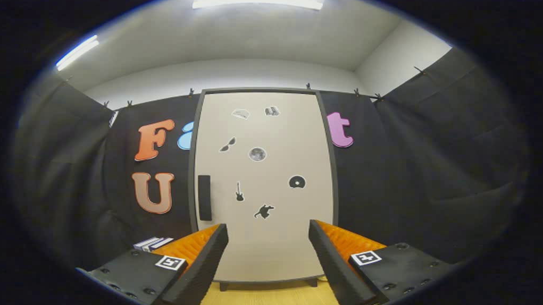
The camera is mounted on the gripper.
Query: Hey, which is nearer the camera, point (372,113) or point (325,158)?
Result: point (325,158)
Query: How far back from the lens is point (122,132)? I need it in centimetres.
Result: ~91.8 centimeters
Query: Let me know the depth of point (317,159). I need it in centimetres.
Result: ~48.9 centimeters
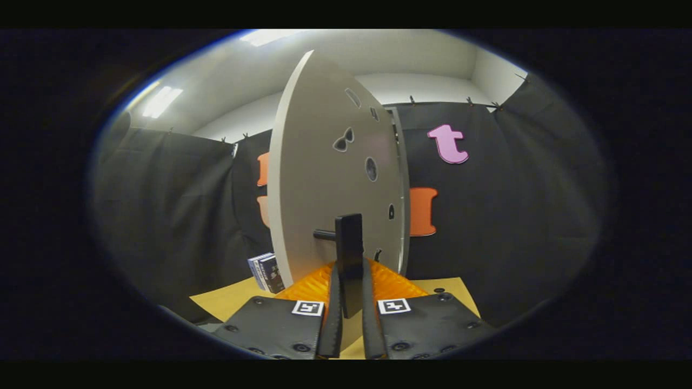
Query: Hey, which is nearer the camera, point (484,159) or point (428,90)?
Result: point (484,159)
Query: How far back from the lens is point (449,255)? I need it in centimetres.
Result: ~84.0 centimeters
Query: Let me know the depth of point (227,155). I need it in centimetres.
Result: ~125.4 centimeters
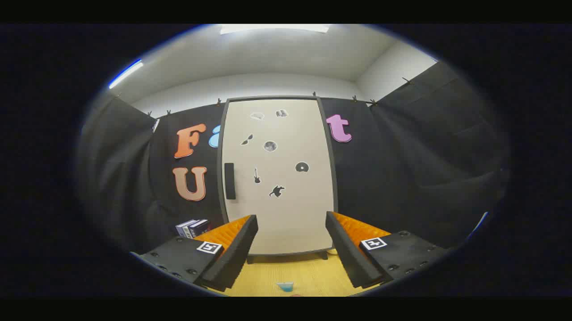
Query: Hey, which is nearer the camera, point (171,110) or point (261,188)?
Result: point (261,188)
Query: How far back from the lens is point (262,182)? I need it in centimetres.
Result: ~48.2 centimeters
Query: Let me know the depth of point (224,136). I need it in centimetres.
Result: ~50.2 centimeters
